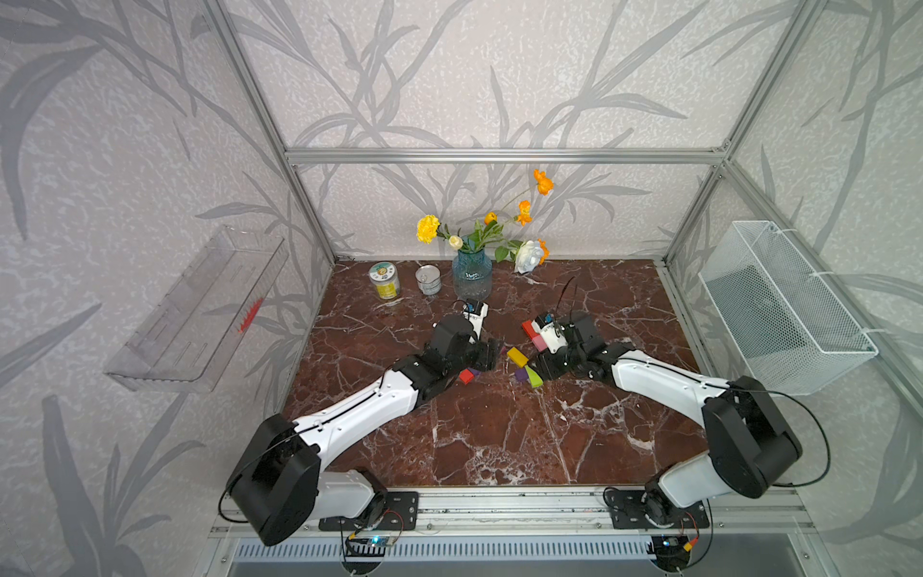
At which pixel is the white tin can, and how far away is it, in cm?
(428, 276), 110.7 cm
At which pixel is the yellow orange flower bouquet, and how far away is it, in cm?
(528, 255), 85.1 cm
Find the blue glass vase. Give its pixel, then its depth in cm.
(473, 271), 103.8 cm
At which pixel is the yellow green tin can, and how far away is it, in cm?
(385, 276), 107.0 cm
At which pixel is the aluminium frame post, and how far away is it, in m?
(309, 211), 1.080 m
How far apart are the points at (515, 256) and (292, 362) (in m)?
0.721
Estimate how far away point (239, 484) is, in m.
0.435
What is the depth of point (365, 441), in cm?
84.7
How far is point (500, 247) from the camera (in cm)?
92.4
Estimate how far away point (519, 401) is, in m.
0.913
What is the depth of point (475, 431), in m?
0.863
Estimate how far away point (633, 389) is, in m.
0.609
